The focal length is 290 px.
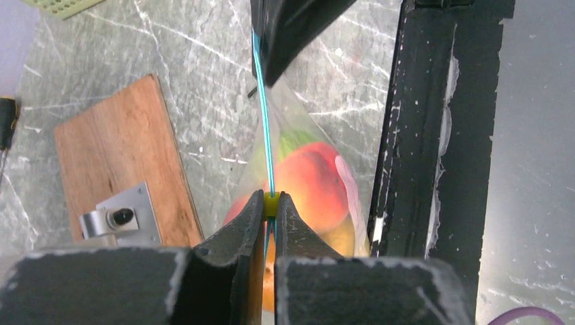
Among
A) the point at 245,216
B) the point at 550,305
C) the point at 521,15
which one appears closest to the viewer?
the point at 245,216

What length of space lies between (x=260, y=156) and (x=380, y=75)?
192 millimetres

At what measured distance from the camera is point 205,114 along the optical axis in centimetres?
44.9

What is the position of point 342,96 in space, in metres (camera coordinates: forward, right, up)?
(0.394, 0.075, 0.091)

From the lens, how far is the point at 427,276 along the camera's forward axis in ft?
0.11

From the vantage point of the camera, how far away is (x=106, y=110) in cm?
49.1

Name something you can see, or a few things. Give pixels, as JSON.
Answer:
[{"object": "narrow teal-blue zipper strip", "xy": [264, 129]}]

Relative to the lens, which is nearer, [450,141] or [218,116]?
[450,141]

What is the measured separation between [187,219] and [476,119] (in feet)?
1.30

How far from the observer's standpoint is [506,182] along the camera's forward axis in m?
0.32

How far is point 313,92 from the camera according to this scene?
40.6cm

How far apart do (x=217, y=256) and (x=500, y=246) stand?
0.36m

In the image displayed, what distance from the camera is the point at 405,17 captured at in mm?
385

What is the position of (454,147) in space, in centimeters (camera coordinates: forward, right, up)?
(34.3, 19.8, 2.0)

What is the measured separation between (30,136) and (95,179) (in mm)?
206

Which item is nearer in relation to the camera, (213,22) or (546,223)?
(546,223)

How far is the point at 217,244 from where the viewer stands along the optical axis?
0.08 meters

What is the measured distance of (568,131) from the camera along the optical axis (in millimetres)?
315
